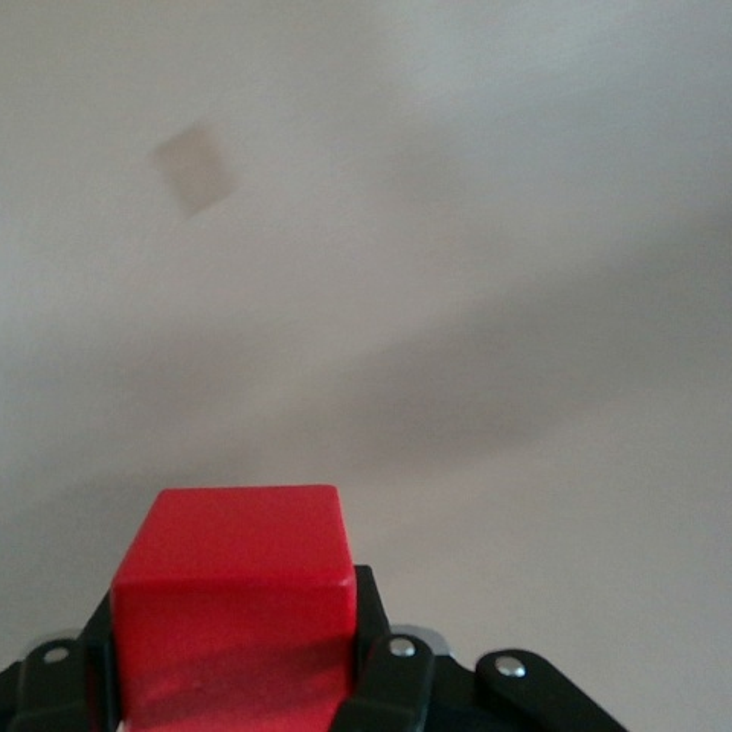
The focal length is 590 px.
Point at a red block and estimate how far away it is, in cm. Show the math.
Position in the image: (234, 595)
Opposite edges: (112, 608), (354, 608)
Span in the image = 354 - 112 = 242 px
Real span ≈ 4.9 cm
Distance from the camera = focal length × real span / span in the image = 590 × 4.9 / 242 = 11.9 cm
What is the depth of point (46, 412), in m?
0.249
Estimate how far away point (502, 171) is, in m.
0.237
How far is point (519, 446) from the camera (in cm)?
26.5
